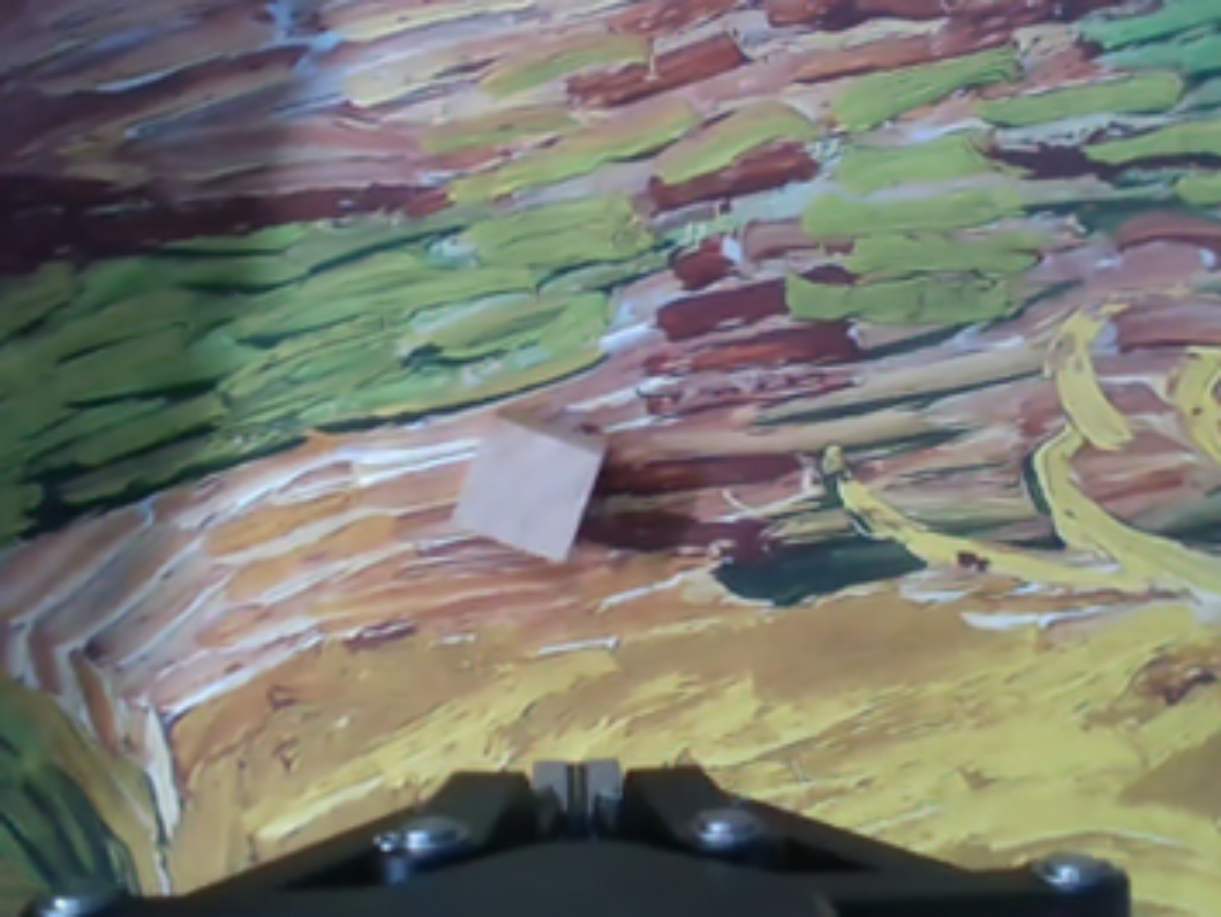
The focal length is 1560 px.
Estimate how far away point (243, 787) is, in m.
0.427
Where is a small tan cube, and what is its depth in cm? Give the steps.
Pixel: (530, 482)
Opposite edges: (508, 545), (549, 424)
Size in pixels = sqrt((549 - 508)^2 + (545 - 424)^2) = 128 px
Real size: about 3.2 cm
Distance = focal length * real size / size in pixels = 1560 * 3.2 / 128 = 39.0 cm
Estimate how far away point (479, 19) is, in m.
0.420
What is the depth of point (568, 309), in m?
0.421
